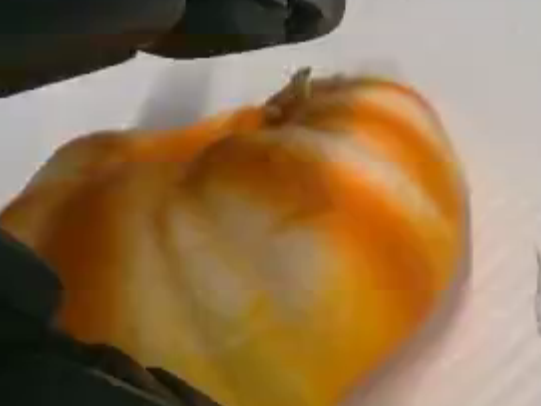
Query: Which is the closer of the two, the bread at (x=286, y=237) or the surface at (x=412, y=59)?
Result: bread at (x=286, y=237)
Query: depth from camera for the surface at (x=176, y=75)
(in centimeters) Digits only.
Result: 27.2
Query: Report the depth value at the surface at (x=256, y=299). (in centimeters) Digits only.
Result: 13.1
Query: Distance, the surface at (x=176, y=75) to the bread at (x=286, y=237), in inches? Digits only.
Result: 5.9
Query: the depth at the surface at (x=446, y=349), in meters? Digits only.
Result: 0.160
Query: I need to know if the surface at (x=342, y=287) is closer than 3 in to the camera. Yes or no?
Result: no
